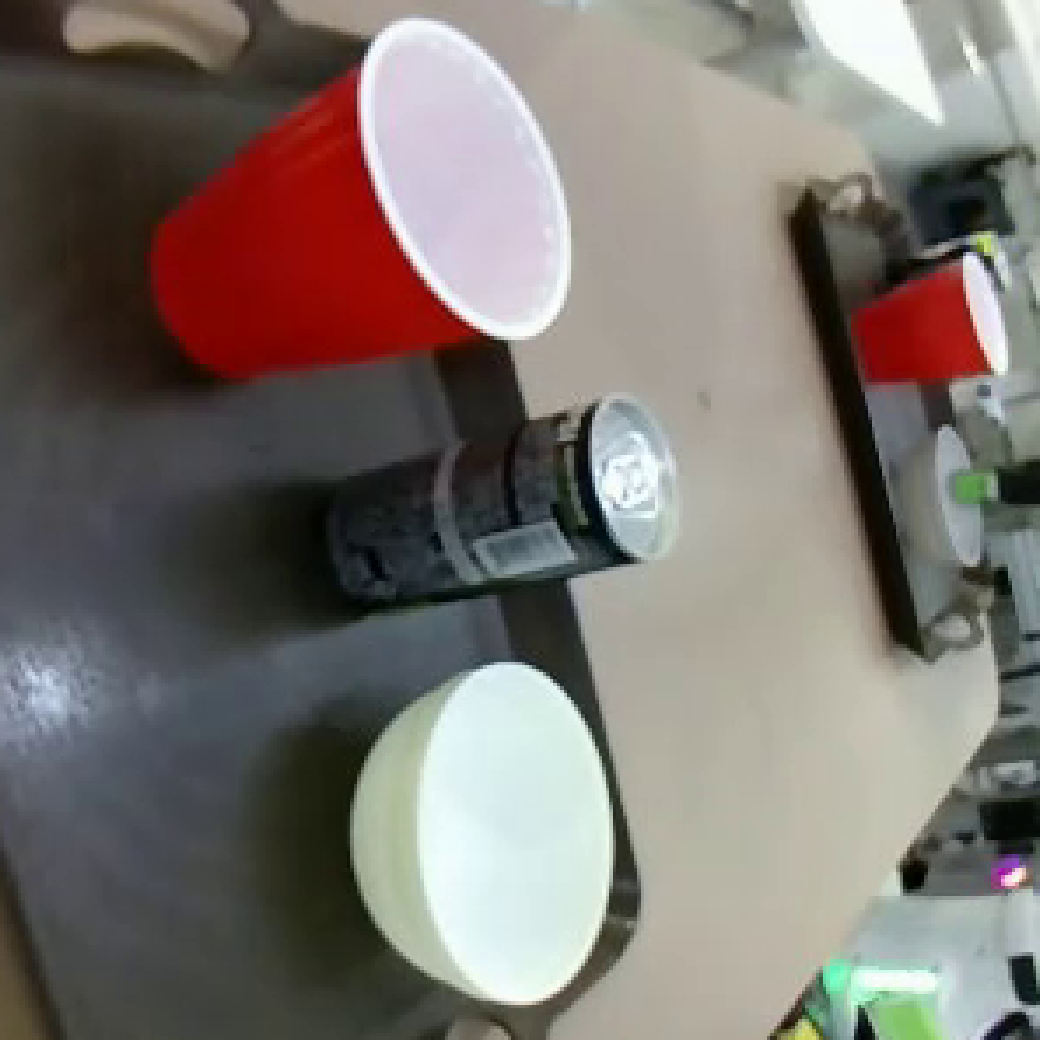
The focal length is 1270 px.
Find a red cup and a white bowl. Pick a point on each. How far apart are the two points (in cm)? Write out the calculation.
Red cup: at (393, 225), depth ≈ 32.3 cm
White bowl: at (477, 807), depth ≈ 39.8 cm
Difference across the image ≈ 16.6 cm
Depth difference = 39.8 − 32.3 = 7.5 cm
Straight-line distance = √(difference across the image² + depth difference²) = √(16.6² + 7.5²) = 18.2 cm
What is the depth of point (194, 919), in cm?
36.2
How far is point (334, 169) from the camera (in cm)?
32.8
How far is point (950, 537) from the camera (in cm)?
114.3
